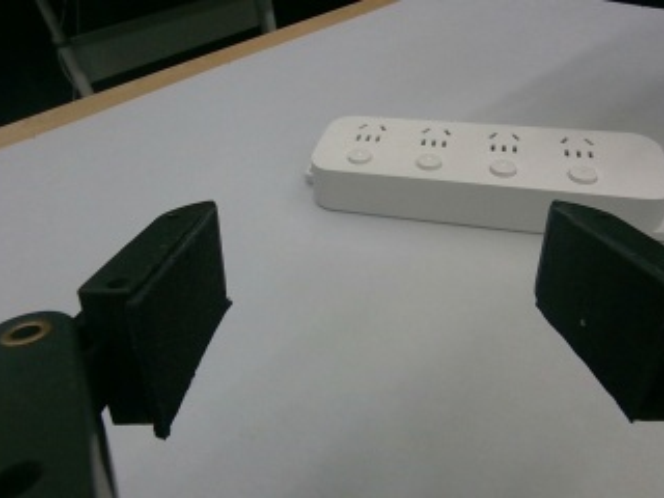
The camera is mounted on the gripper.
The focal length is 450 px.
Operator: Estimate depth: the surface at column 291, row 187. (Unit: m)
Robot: 0.320 metres
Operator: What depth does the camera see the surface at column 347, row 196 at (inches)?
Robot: 11.1 inches
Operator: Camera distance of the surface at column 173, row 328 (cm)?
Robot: 8.5 centimetres
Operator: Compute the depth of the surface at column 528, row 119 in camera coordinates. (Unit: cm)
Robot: 35.6 centimetres
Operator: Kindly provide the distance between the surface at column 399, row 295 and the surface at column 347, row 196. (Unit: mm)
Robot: 78 millimetres
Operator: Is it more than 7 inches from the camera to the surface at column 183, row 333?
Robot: no
